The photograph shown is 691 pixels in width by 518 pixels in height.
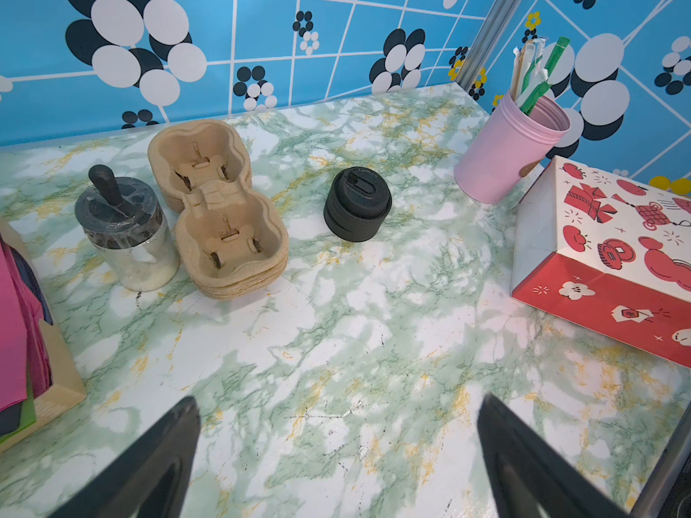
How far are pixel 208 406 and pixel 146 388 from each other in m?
0.063

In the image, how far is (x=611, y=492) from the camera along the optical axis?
370mm

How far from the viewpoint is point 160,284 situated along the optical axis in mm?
344

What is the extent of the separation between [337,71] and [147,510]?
0.659m

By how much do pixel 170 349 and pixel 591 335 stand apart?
0.570 meters

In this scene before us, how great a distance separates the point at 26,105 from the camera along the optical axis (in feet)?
1.252

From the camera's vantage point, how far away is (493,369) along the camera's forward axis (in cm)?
40.7

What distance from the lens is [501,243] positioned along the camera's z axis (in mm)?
521

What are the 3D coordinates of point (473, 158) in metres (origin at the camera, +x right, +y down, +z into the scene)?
(0.224, -0.166, 0.530)

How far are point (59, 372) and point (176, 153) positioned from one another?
0.794 ft

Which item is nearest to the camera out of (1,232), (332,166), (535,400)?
(1,232)

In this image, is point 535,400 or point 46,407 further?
point 535,400

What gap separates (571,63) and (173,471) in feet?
2.815

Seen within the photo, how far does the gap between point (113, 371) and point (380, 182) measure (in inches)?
14.50

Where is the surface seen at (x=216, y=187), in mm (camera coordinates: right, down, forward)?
(-146, -77, 337)

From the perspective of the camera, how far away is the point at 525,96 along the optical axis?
16.74 inches

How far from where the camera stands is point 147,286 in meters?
0.334

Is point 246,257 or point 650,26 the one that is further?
point 650,26

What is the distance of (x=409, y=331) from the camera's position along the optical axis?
1.319 ft

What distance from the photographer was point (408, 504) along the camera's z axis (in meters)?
0.316

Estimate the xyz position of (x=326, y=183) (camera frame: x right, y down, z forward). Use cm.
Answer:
(-3.0, -11.8, 49.0)

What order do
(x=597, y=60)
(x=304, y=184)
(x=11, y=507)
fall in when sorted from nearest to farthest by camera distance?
(x=11, y=507)
(x=304, y=184)
(x=597, y=60)
